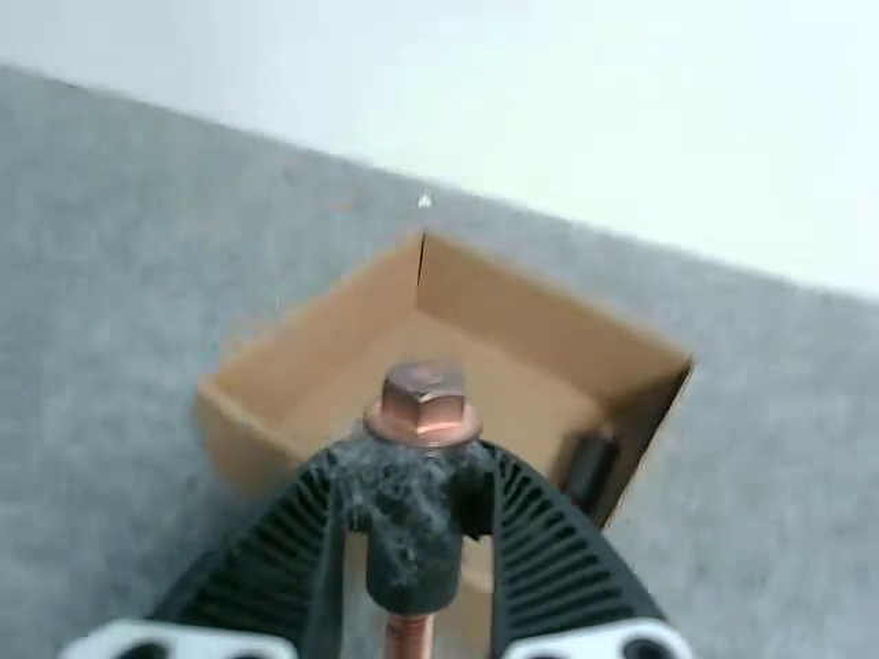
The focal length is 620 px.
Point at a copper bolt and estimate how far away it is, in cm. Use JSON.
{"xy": [422, 411], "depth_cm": 10.3}
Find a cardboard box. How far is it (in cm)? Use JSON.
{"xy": [554, 370], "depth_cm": 32.6}
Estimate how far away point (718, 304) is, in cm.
40.0
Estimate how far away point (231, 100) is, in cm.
50.3
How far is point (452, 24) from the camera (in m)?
0.406
